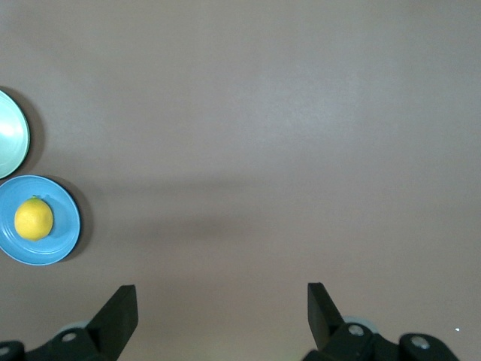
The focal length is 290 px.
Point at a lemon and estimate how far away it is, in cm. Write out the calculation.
Location: (33, 219)
Edge pixels: (19, 206), (48, 234)
Size in pixels = √((48 − 19)² + (234 − 206)²) = 40 px
True size ≈ 7.6 cm
Distance from the camera = focal length × true size / size in pixels = 290 × 7.6 / 40 = 55.1 cm
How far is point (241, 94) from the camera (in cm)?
58.5
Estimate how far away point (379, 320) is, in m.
0.638
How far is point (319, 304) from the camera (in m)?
0.127
